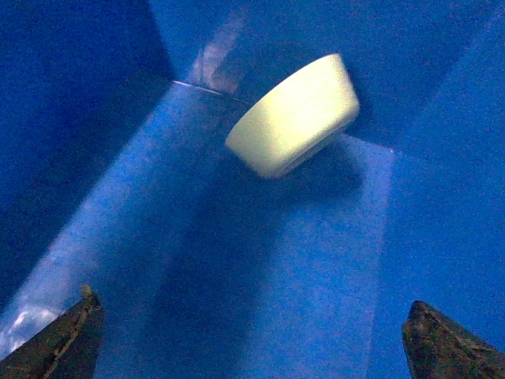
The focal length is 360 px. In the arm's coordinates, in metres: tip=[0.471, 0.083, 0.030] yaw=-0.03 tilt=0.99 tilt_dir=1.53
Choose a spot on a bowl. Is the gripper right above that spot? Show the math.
Bowl: pixel (295, 114)
Going straight down, the gripper lands at: (230, 366)
Gap right in the picture ≈ 0.046 m
Gap up in the picture ≈ 0.173 m
Picture right, in the arm's axes = (cos(yaw), sin(yaw)) = (cos(-0.03), sin(-0.03)) = (1.000, -0.030)
Picture up, in the arm's axes = (-sin(yaw), cos(yaw)) = (0.030, 1.000)
Move = gap right * picture right + gap up * picture up = 0.046 * (1.000, -0.030) + 0.173 * (0.030, 1.000) = (0.051, 0.172) m
Target = tip + move = (0.471, 0.083) + (0.051, 0.172) = (0.522, 0.255) m
Length of the move = sqrt(0.051^2 + 0.172^2) = 0.179 m
Lined up (within 0.02 m)? 0.179 >= 0.02, so no
